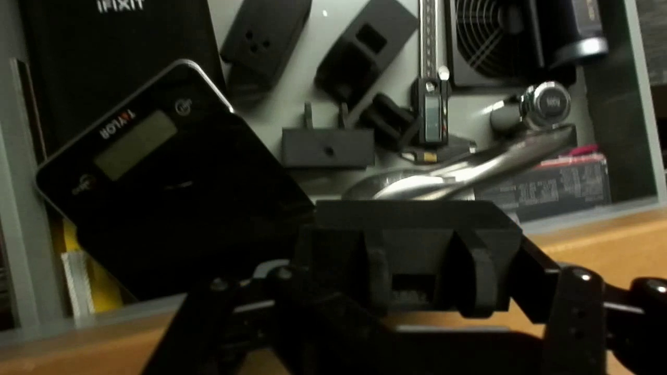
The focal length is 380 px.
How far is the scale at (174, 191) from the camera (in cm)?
28.5
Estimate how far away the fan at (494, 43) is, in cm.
35.3
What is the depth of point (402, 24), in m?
0.307
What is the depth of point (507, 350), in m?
0.089
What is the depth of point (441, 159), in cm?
35.7
